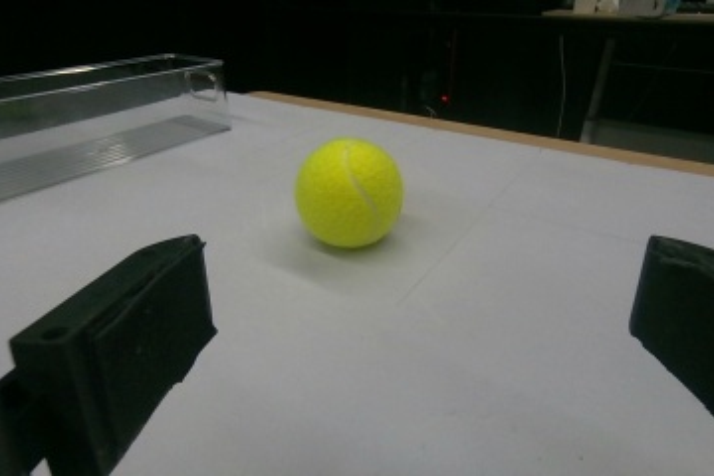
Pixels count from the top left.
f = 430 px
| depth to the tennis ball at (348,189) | 9.2 inches |
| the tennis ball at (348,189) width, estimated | 2.4 inches |
